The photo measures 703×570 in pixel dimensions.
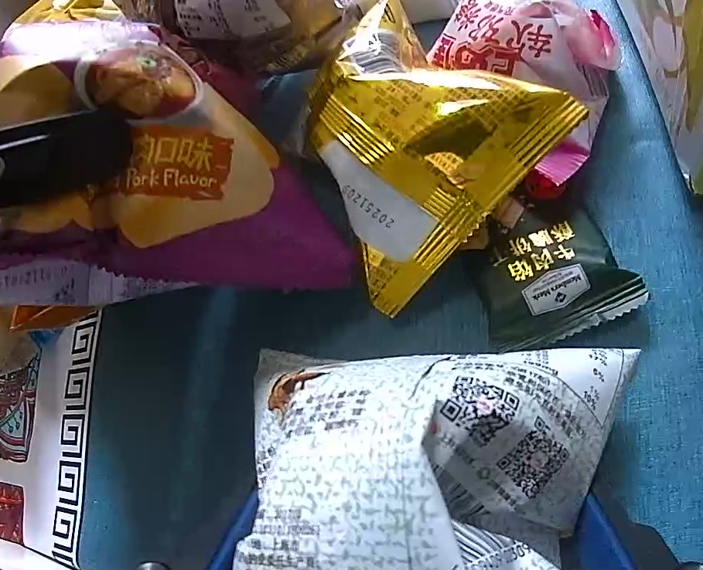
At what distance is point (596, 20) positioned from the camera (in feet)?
0.477

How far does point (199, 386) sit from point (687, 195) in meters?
0.199

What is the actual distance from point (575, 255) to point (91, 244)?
136 mm

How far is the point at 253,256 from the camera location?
12.8 centimetres

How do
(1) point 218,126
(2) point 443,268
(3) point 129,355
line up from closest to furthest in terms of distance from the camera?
(1) point 218,126
(2) point 443,268
(3) point 129,355

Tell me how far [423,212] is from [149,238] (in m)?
0.074

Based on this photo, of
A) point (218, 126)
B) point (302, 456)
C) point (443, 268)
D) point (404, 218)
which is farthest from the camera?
point (443, 268)

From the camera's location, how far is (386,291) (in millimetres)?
144

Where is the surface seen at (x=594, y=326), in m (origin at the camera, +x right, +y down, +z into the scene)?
(0.074, 0.011, 0.131)

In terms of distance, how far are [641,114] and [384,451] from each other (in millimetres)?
168

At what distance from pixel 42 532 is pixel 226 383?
0.486 feet

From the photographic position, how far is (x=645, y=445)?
0.112 m

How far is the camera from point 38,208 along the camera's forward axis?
87 mm

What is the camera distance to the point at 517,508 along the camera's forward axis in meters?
0.086

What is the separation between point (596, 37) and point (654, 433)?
0.141 metres

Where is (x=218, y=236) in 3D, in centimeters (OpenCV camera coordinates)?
(-3.5, -1.3, 12.0)

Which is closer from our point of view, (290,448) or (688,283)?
(290,448)

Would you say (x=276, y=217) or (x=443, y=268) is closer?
(x=276, y=217)

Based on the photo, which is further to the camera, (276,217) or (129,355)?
(129,355)

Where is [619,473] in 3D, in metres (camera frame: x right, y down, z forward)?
(0.076, 0.053, 0.112)

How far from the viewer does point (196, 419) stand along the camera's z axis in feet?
0.573

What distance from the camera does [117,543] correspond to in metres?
0.167

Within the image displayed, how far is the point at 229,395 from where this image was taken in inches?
6.80
